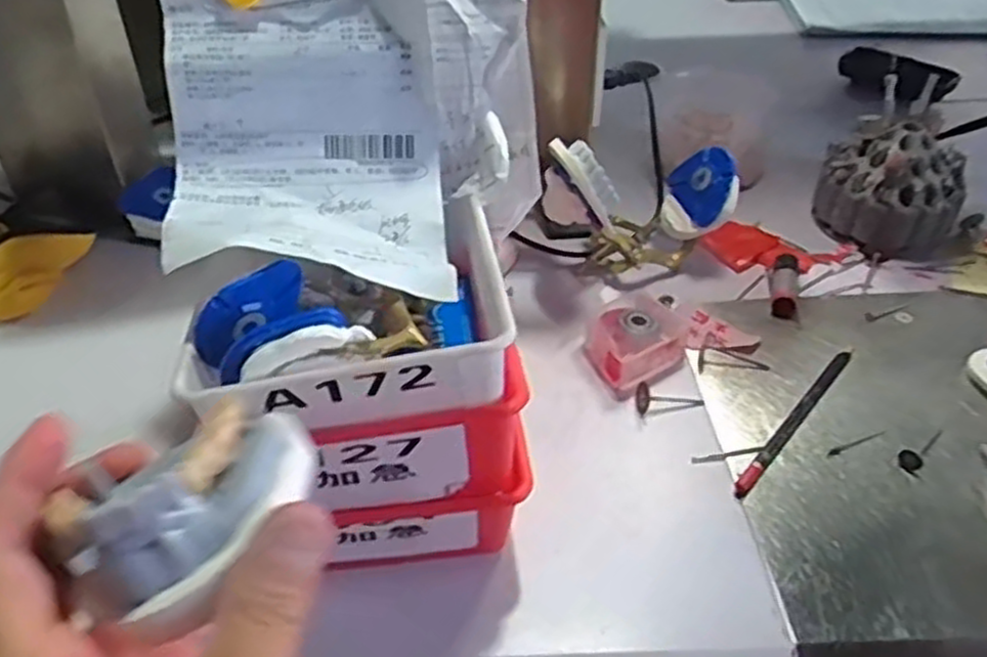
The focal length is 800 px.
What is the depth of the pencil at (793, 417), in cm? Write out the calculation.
Edge pixels: (850, 350), (735, 495)
True size across the view ≈ 11.8 cm
Size in pixels = √((850 − 735)² + (495 − 350)²) = 185 px
Distance = focal length × true size / size in pixels = 800 × 11.8 / 185 = 51.0 cm
